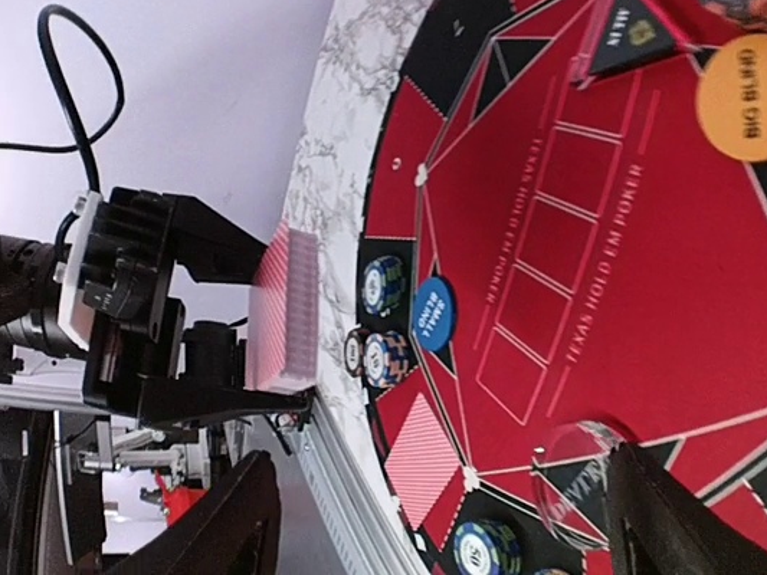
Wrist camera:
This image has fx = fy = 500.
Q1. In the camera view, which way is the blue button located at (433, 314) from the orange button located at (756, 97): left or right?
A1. left

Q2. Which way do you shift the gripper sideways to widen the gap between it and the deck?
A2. right

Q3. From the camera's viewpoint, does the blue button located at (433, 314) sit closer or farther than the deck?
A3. farther

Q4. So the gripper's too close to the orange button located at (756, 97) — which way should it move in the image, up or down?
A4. down

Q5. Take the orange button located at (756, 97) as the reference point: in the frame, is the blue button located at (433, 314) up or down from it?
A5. down

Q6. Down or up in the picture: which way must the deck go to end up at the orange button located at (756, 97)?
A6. up

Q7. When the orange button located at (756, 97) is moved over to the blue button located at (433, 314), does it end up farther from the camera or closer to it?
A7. farther

